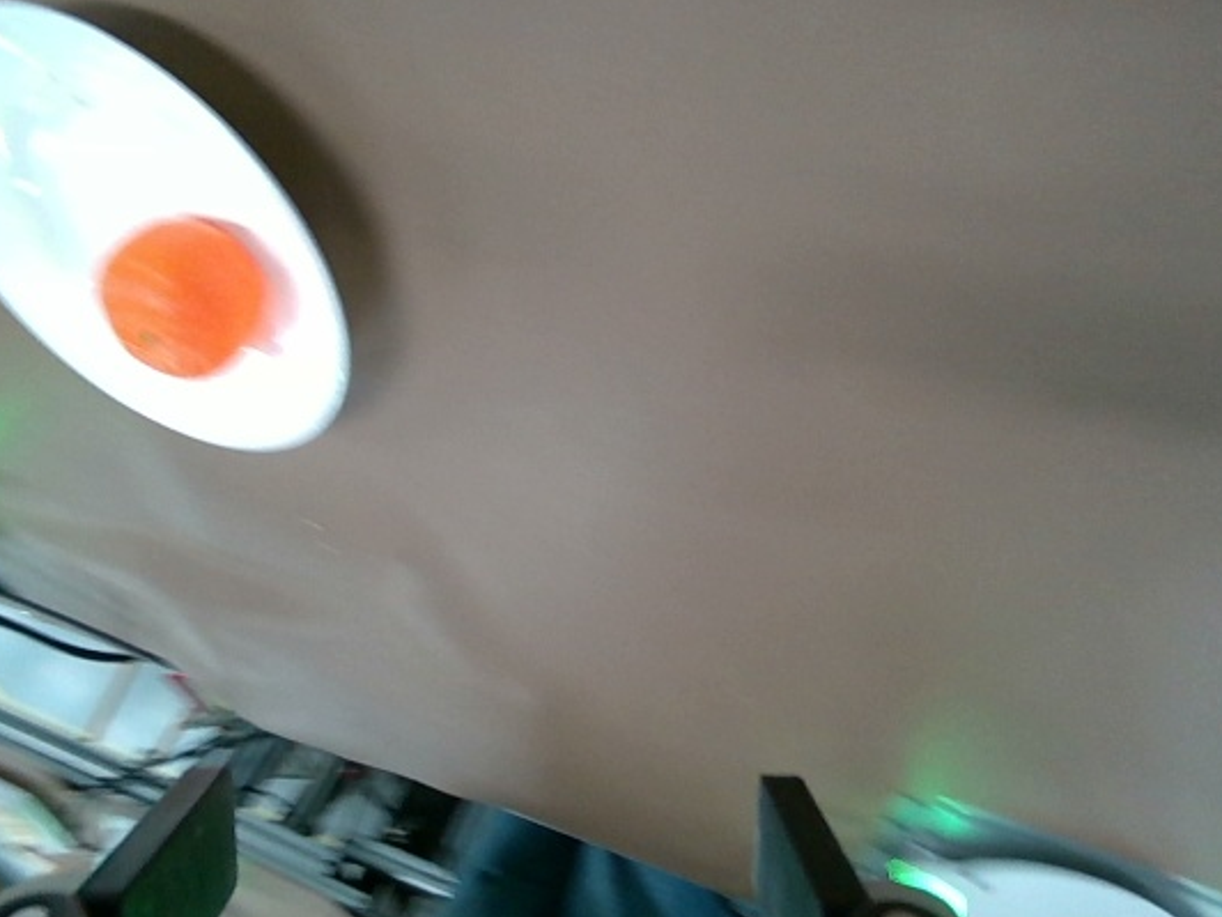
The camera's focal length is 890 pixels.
Rotate the picture 90 degrees anticlockwise: which edge, bottom or top, is the white plate located at (x=53, y=143) now closer to?
Bottom
Should the camera pan right to bring the white plate located at (x=53, y=143) to the centre of the shot?
No
